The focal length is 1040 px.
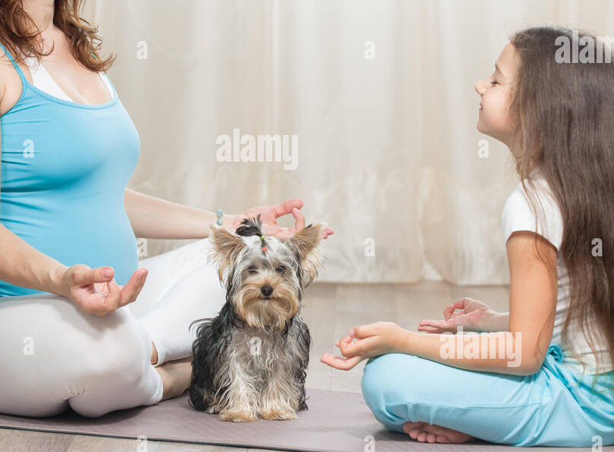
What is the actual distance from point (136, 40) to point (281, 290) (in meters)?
1.89

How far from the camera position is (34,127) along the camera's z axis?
1.95m

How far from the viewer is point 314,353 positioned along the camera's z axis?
8.69ft

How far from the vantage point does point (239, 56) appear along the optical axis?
3.54 metres

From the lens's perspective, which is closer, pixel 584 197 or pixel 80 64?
pixel 584 197

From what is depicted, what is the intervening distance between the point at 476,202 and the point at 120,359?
1909mm

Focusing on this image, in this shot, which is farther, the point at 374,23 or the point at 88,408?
the point at 374,23

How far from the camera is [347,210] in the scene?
11.7 ft

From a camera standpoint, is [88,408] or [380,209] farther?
[380,209]

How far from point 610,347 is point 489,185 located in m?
1.73

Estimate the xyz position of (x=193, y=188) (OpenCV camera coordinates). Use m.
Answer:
(-0.39, -0.13, 3.59)

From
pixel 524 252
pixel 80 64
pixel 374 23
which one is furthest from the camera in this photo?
pixel 374 23

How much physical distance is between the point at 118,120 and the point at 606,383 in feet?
3.46

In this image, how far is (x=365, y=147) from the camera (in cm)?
356

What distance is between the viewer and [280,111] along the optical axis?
355cm

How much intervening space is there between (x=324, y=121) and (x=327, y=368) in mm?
1258

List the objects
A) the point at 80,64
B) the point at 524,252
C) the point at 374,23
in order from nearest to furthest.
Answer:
1. the point at 524,252
2. the point at 80,64
3. the point at 374,23

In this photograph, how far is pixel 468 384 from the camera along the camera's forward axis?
1.83m

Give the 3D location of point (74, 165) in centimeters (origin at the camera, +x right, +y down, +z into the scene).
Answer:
(-45, -12, 199)

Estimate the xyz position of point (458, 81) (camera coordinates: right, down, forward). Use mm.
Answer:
(505, -483, 3479)

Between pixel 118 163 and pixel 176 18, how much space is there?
158cm

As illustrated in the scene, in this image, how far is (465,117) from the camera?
3497 millimetres

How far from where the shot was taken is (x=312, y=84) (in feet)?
11.6
